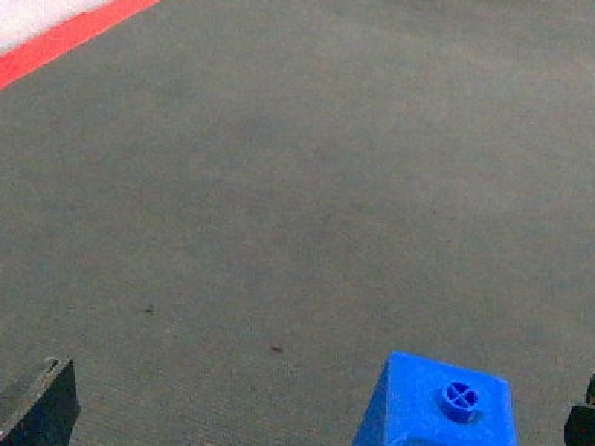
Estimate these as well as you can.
Operator: Tell me the distance between the camera and the point at column 147, row 422. Report lengths in cm. Format: JSON
Robot: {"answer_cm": 25.9}
Operator: Tell me the distance between the camera and the point at column 32, row 423. Report lengths in cm. Format: JSON
Robot: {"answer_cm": 8.5}
Operator: Tell me the distance between the camera and the point at column 508, row 77. Report lengths in cm. Format: JSON
Robot: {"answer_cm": 71.6}
